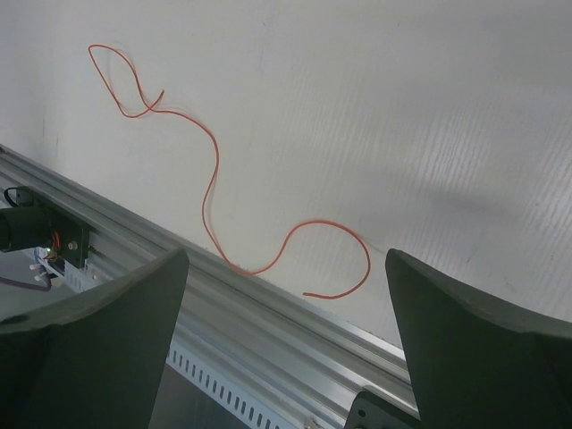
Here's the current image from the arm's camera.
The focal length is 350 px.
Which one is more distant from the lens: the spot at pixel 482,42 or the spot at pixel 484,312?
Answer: the spot at pixel 482,42
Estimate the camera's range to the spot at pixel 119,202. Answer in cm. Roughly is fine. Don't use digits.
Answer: forty-five centimetres
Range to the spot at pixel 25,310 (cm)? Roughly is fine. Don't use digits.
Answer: sixty-four centimetres
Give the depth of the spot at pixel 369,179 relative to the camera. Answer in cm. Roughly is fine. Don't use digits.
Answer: twenty-seven centimetres
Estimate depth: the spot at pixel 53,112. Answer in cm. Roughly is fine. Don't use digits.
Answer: fifty centimetres
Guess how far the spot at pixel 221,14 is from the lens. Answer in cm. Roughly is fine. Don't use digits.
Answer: thirty-two centimetres
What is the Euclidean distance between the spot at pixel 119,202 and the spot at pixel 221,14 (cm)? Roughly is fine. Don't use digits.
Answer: twenty-six centimetres
